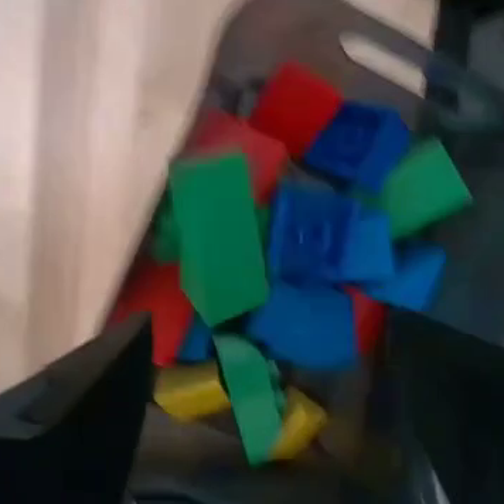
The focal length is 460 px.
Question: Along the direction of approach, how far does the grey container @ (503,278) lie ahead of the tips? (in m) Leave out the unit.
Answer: 0.069

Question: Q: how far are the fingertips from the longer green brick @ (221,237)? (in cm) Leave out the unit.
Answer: 6.4

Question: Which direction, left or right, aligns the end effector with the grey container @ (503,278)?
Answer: right

